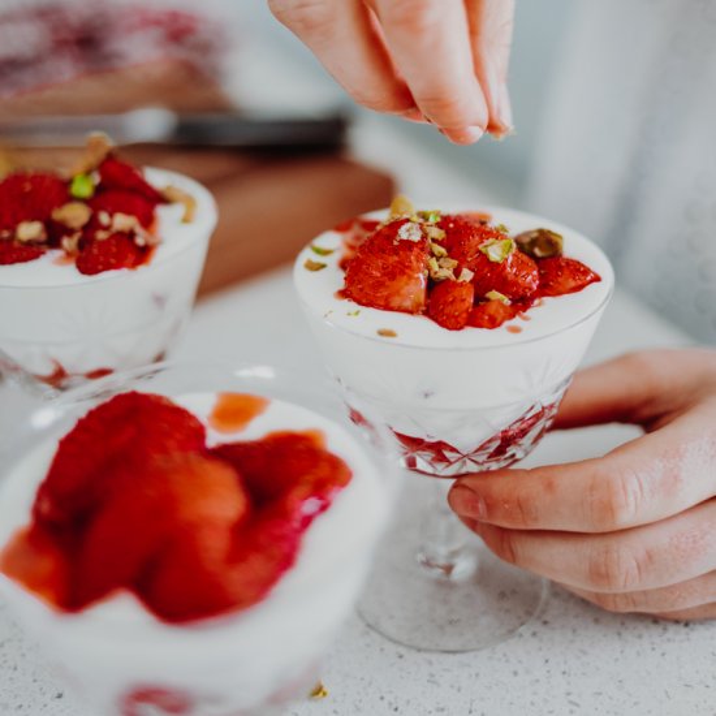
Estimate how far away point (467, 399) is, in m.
0.350
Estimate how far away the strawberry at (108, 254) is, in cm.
37.4
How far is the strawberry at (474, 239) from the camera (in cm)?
35.8
